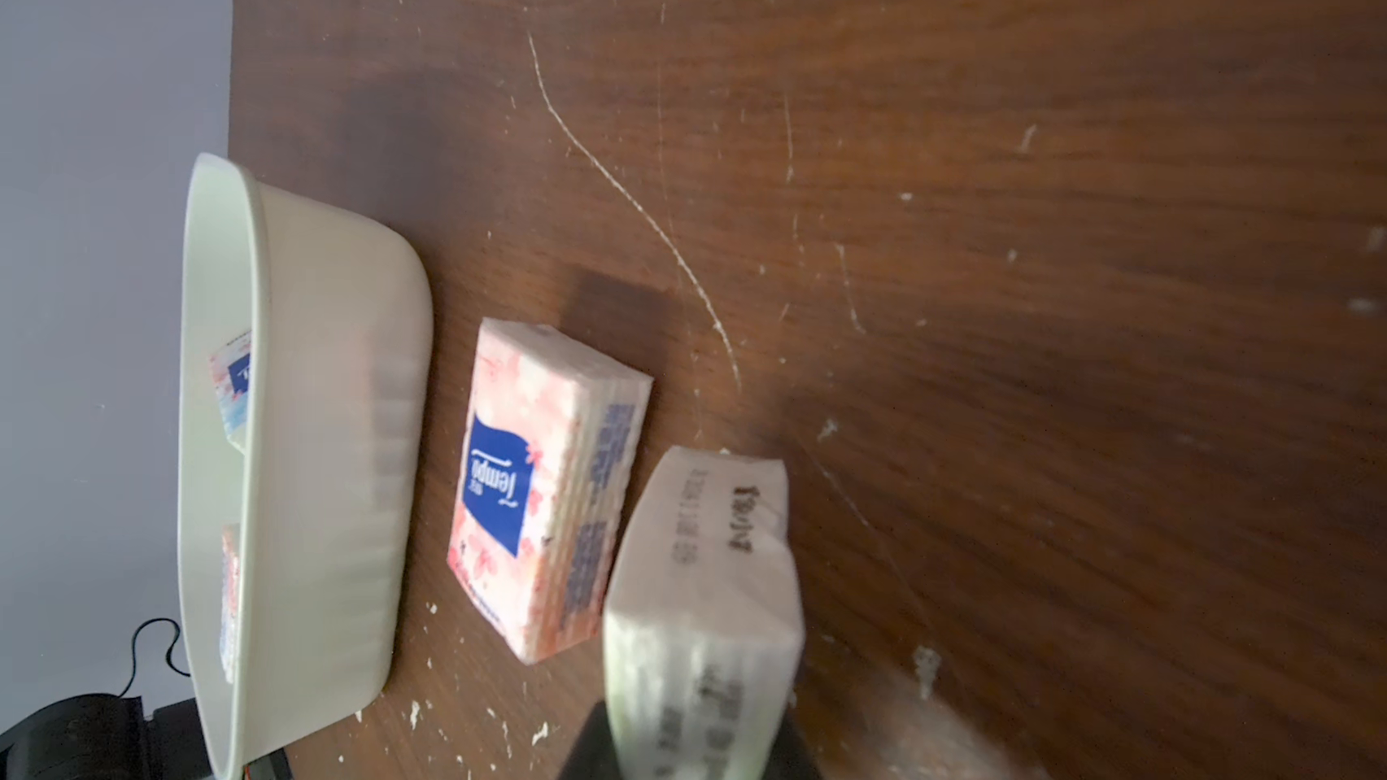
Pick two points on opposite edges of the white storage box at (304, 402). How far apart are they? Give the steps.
Physical size ≈ 20.8 cm
Endpoints: (296, 739), (310, 200)
Apparent size = √((310 − 296)² + (739 − 200)²) = 539 px
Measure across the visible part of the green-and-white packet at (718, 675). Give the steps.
Physical size ≈ 2.4 cm
Endpoints: (605, 675), (794, 675)
Apparent size = 794 − 605 = 189 px
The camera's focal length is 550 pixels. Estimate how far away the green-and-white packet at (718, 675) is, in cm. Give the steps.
Depth = focal length × physical size / apparent size = 550 × 2.4 / 189 = 7.0 cm
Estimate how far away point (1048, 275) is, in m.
0.086
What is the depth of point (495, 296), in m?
0.195
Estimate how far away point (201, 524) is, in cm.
31.8
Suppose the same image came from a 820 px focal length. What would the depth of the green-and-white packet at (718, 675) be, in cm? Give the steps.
Depth = focal length × physical size / apparent size = 820 × 2.4 / 189 = 10.4 cm
